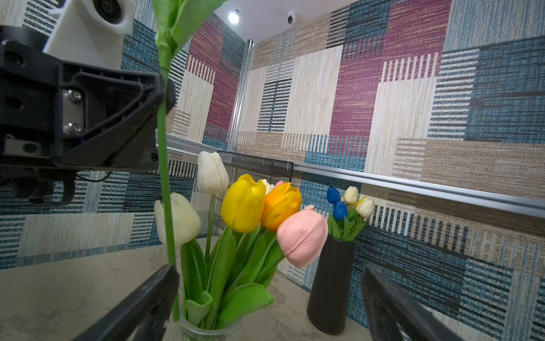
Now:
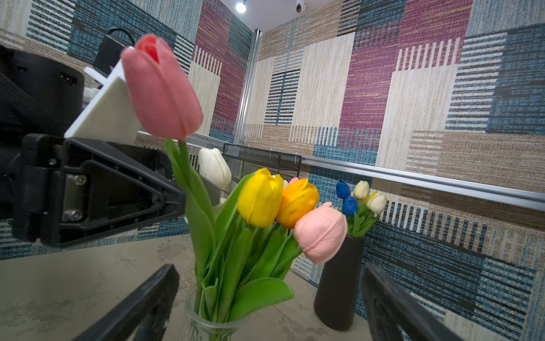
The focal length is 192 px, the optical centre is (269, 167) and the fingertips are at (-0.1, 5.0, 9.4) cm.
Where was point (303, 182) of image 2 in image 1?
[286, 185]
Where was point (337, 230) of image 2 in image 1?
[317, 232]
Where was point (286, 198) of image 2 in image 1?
[269, 202]
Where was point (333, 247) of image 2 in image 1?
[314, 250]
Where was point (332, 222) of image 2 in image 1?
[312, 225]
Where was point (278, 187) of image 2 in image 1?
[260, 192]
